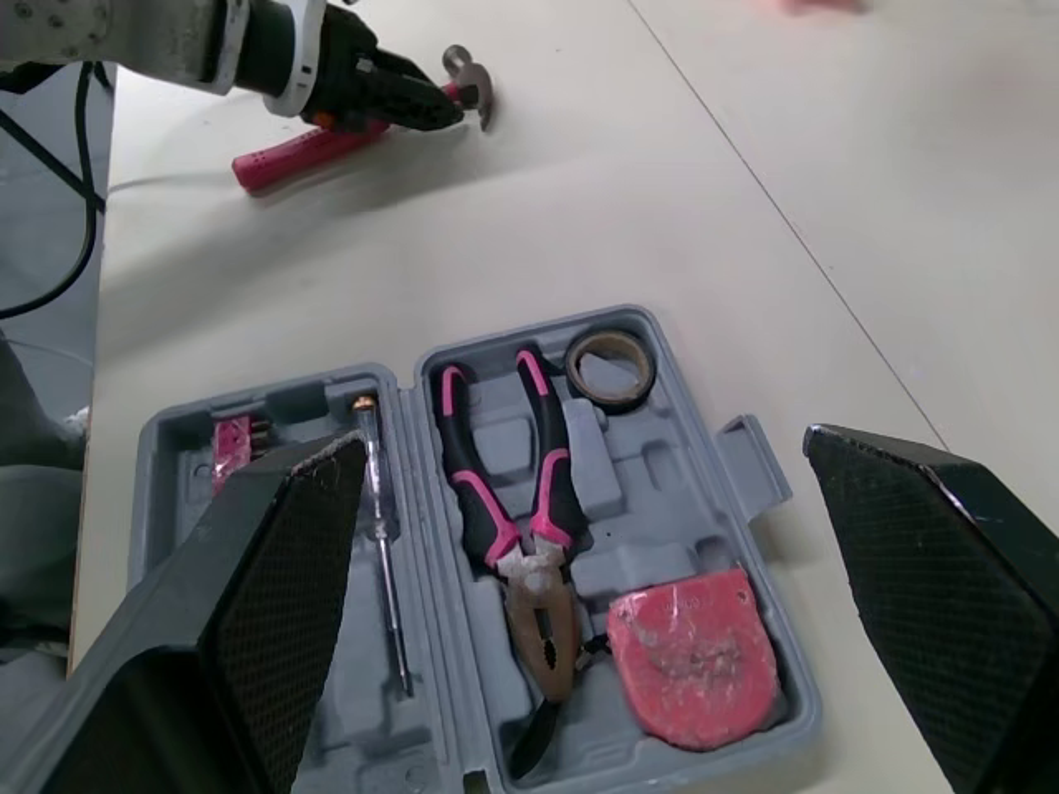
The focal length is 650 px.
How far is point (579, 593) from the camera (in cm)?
25.7
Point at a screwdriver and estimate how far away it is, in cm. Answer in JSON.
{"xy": [366, 414], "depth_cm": 30.3}
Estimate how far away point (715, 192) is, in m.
0.394
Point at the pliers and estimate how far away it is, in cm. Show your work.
Pixel: (538, 594)
Edge pixels: (462, 543), (585, 516)
Apparent size = sqrt((585 - 462)^2 + (543 - 516)^2) = 126 px
True size: about 5.2 cm
Depth = focal length * true size / apparent size = 650 * 5.2 / 126 = 26.8 cm
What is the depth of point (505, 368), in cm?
32.0
